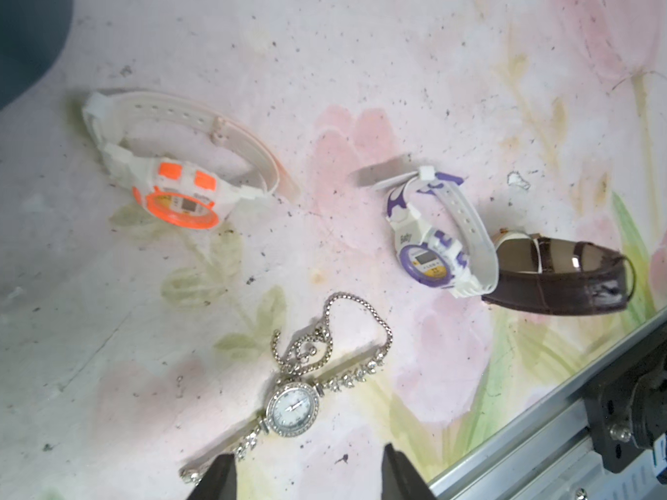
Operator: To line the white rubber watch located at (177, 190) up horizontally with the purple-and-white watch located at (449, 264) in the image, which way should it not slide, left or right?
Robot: Left
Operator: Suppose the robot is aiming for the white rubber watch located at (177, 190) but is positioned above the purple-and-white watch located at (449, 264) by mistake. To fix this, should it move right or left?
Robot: Left
